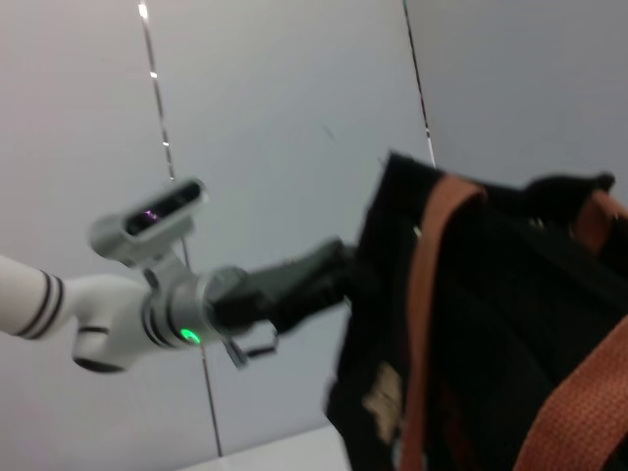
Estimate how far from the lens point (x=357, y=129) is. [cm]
Close to 91.2 cm.
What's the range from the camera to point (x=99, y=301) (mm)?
I'd estimate 489 mm.
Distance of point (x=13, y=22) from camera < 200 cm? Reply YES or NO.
YES
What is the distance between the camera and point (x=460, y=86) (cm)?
86.7 cm from the camera.
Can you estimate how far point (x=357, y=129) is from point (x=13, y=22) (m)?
The distance is about 0.483 m.
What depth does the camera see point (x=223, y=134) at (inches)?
Estimated at 33.0 in.
